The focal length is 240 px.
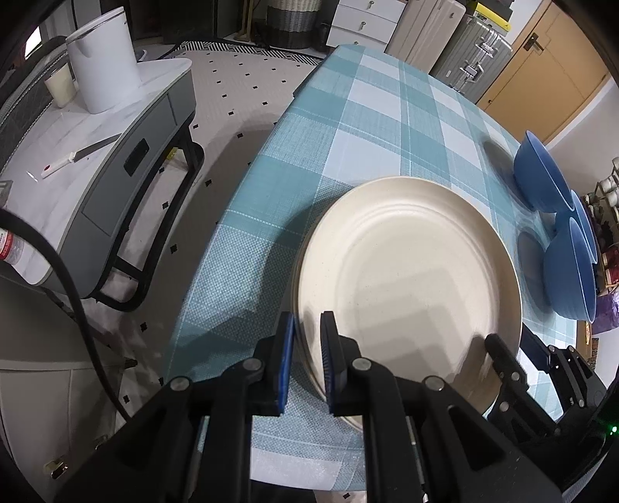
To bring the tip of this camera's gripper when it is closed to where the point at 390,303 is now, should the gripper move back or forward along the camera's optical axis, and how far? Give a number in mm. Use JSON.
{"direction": "forward", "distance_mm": 24}

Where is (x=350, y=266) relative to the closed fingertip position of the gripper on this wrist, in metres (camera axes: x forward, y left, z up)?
(0.026, -0.029, 0.028)

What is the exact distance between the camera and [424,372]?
140mm

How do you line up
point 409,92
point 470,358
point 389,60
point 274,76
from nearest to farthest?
point 470,358
point 409,92
point 389,60
point 274,76

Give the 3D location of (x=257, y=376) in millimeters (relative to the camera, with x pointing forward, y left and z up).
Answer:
(71, 17, -40)

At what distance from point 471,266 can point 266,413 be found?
0.641 feet

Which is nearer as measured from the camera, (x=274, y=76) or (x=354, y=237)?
(x=354, y=237)

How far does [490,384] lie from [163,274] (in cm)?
66.8

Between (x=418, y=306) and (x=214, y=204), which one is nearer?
(x=418, y=306)

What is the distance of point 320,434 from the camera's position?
0.129 m

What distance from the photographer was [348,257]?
0.158 m

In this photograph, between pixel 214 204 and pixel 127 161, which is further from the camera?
pixel 214 204

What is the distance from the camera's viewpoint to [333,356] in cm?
8.1

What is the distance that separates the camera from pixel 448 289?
165 mm

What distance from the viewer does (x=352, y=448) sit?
0.420 feet

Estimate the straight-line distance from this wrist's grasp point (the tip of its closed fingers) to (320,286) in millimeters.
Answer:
22

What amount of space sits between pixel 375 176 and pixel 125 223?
453mm

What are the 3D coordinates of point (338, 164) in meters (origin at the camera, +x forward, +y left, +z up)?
(0.204, -0.029, 0.084)

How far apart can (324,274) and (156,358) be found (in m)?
0.560

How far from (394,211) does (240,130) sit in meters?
0.767

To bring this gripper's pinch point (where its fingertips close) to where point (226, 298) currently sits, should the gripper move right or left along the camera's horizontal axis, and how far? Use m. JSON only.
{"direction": "left", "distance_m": 0.053}

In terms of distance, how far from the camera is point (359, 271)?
15.7 cm

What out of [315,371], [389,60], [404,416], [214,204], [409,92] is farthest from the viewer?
[214,204]

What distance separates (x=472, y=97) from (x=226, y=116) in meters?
1.413

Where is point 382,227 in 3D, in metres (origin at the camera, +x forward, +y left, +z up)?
(0.170, -0.056, 0.022)

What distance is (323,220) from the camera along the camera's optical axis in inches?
5.68

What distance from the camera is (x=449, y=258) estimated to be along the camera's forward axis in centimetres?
17.3
